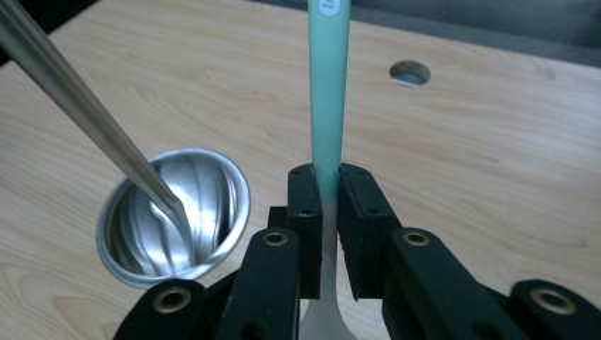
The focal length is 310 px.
> Tell me how far into the scene the teal handle seen at column 328, row 85 sits, measured from the camera. (in millimeters) Just the number.
85
> Between the teal handle seen at column 328, row 85 and point column 53, row 14, how far is it in millimeters? Just the number.
1822
> Quick one: depth of point column 467, row 242 in millimeters? Just the number.
260
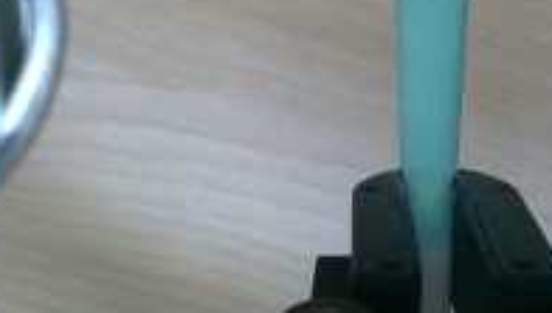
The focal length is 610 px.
> Tell me how far into the scene the handle seen at column 435, row 15 sits, measured from the camera. (in millimeters) Just the number.
83
> Between point column 525, row 297 and the handle seen at column 435, row 15, how far is it in millimeters? Just the number.
40
> Quick one: depth of point column 525, row 297 in millimeters? Just the number.
70
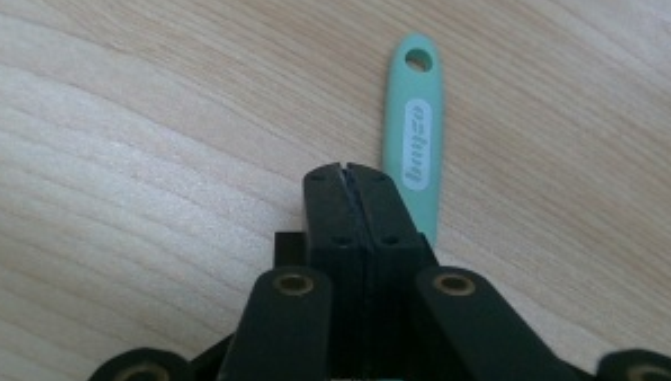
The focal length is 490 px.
> Tell me how far into the scene the mint-green utensil handle seen at column 415, row 129 sits, measured from the camera. (in millimeters) Just the number.
129
> Between the mint-green utensil handle seen at column 415, row 129 and point column 320, row 158, how far is it in millimeters? Just the number.
26
> Quick one: depth of point column 320, row 158 in millimeters? Just the number.
126
